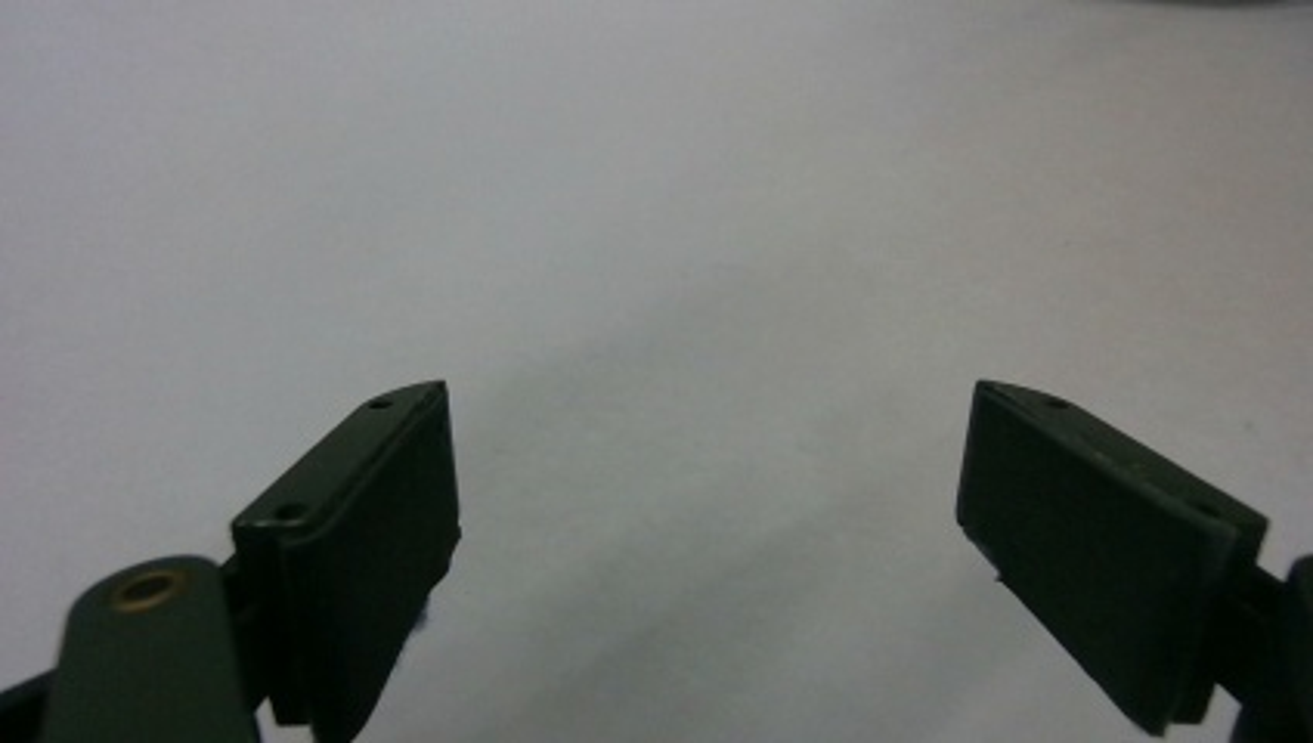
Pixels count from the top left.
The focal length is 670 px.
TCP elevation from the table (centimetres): 3
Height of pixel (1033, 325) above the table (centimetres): 0
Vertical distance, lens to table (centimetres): 13
